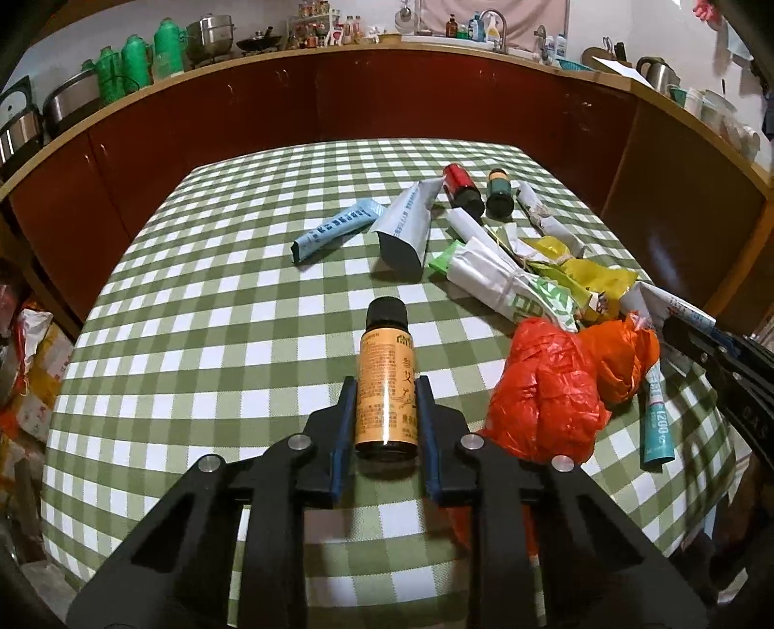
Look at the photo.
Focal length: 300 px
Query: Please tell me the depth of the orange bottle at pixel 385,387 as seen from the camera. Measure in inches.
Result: The depth is 4.2 inches.
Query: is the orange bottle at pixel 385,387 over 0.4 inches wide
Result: Yes
